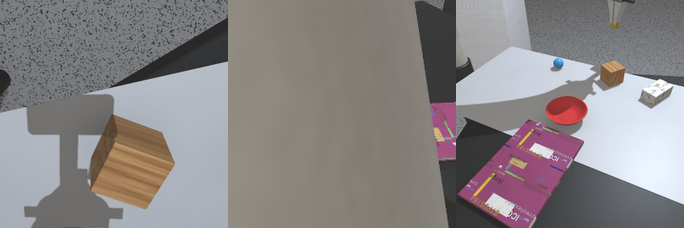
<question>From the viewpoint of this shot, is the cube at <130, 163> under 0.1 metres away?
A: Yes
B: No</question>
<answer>B</answer>
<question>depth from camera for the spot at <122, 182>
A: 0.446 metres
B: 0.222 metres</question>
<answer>B</answer>
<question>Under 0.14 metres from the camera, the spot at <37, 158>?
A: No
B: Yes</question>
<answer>A</answer>
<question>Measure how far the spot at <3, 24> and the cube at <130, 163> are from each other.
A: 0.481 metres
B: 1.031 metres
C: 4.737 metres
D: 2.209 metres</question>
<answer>B</answer>
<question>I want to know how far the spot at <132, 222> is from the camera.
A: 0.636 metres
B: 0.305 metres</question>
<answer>B</answer>
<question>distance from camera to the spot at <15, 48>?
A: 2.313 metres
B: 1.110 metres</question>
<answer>B</answer>
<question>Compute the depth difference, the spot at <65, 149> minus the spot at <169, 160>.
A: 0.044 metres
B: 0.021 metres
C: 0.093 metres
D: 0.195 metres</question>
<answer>A</answer>
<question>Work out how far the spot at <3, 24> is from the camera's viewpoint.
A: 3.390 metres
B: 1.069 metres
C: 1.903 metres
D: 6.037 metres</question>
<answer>B</answer>
